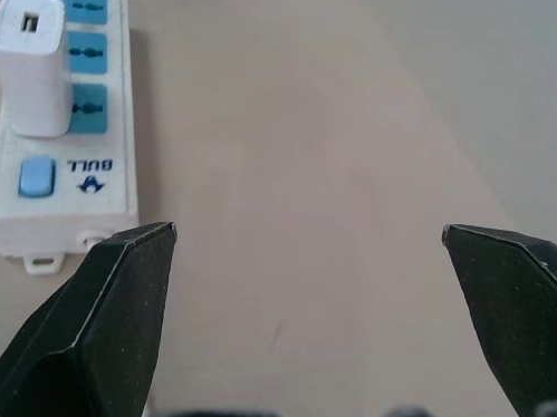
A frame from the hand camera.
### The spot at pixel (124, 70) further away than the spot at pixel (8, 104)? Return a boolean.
True

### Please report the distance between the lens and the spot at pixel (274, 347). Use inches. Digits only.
8.5

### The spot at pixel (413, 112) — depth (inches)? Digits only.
14.1

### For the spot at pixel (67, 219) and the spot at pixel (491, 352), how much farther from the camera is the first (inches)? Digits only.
3.7

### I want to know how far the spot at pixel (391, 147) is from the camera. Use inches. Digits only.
12.8

